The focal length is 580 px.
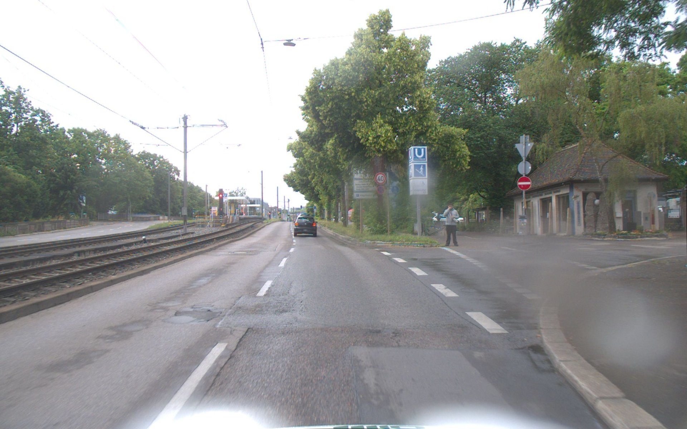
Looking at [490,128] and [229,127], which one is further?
[490,128]

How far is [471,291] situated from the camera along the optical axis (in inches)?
431

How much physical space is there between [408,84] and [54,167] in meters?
63.1

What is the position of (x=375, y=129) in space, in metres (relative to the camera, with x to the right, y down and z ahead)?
(1.37, -4.06, 30.26)

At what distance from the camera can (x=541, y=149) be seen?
31.2 m

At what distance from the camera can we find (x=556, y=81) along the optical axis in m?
30.9

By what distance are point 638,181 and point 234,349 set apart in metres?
34.2

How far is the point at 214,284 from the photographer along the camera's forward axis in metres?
11.7

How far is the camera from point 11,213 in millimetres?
48569

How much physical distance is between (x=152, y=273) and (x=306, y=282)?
13.7 ft

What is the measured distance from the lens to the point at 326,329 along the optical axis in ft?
24.5

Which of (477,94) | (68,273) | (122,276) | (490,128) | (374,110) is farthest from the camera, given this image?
(477,94)

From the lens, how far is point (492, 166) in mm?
50103

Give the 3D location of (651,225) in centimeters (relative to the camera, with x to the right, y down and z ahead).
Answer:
(1604, 74, 3068)

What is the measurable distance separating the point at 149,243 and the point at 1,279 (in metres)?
14.9

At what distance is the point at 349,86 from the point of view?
30189 mm

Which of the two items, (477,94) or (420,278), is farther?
(477,94)

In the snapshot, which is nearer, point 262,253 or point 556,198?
point 262,253

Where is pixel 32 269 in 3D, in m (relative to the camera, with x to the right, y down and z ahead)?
(-7.33, 1.28, 13.35)

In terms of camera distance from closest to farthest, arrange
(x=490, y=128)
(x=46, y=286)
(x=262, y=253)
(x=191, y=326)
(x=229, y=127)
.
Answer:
(x=191, y=326) < (x=46, y=286) < (x=262, y=253) < (x=229, y=127) < (x=490, y=128)

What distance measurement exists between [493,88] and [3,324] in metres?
45.8

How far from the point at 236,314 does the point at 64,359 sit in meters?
2.75

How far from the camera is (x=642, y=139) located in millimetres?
30417
